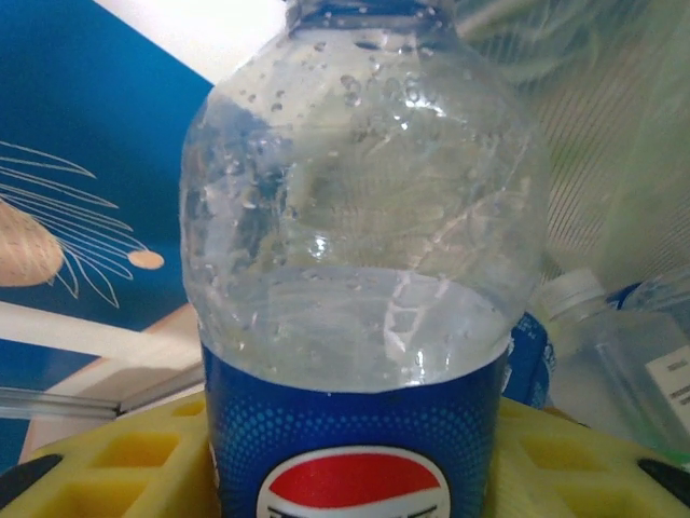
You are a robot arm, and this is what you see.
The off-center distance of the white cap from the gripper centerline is 11.9 centimeters to the right.
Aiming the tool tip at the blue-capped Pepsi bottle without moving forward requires 0.0 centimeters to the left and 3.1 centimeters up.
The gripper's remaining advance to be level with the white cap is 12.0 centimeters.
